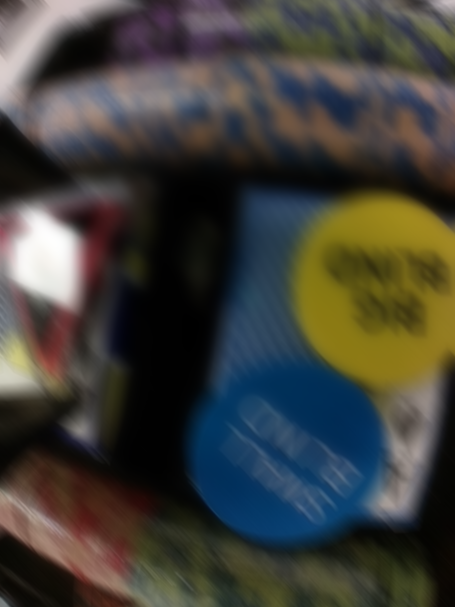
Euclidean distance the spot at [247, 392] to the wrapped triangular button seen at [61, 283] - 61 millimeters
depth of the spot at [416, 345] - 71 millimeters
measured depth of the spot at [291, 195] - 89 millimeters
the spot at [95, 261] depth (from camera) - 87 millimeters
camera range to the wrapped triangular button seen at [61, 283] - 87 millimeters
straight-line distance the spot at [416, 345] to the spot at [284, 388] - 35 millimeters
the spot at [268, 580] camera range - 60 millimeters
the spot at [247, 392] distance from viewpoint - 77 millimeters
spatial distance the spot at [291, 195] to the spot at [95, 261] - 59 millimeters
